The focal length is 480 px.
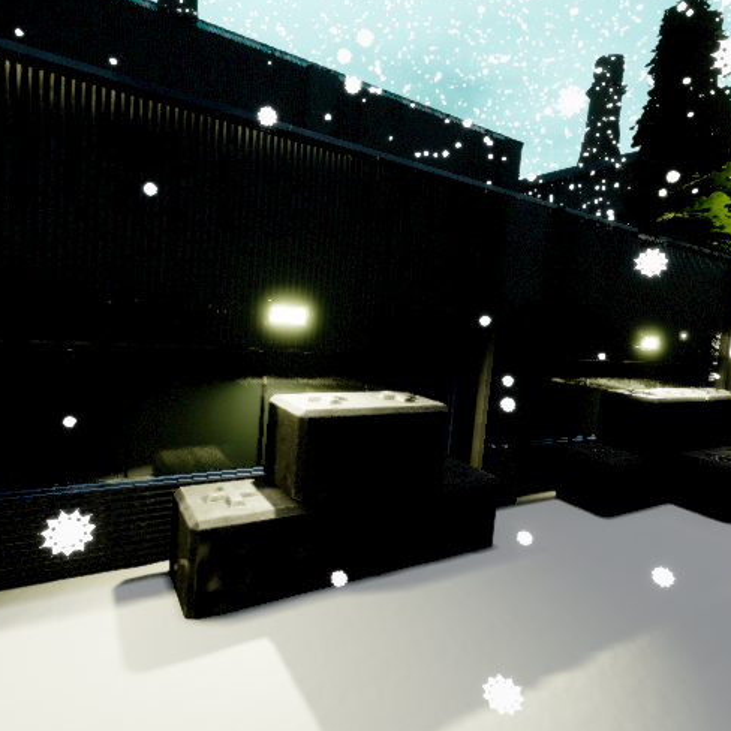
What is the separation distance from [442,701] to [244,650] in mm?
1681

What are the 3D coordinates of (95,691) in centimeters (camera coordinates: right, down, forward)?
(-202, 242, 363)

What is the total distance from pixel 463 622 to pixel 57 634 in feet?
12.1

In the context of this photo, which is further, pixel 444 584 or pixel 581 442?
pixel 581 442

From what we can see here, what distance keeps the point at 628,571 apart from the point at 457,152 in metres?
14.7

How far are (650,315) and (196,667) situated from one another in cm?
1014

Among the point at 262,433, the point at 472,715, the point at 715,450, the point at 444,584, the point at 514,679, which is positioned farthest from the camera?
the point at 715,450

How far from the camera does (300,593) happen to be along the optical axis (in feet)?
16.6

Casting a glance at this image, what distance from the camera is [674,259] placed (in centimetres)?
1025

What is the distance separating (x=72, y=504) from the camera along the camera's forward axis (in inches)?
193

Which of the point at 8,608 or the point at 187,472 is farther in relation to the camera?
the point at 187,472

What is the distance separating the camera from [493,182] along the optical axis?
17.9 m

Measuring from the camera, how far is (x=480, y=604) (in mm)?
5172

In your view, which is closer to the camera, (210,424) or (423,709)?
(423,709)

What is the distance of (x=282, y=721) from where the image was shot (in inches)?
138

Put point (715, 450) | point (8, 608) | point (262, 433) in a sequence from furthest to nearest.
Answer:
1. point (715, 450)
2. point (262, 433)
3. point (8, 608)

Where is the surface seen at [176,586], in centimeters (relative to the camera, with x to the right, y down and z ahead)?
(-191, 221, 487)

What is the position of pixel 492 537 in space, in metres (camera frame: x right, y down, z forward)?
(1.69, 2.28, 6.49)

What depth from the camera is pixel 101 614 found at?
447 cm

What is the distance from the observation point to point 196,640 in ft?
14.0

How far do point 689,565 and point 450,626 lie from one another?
393 centimetres

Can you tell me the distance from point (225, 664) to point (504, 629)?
263 centimetres

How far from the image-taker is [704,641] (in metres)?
4.88
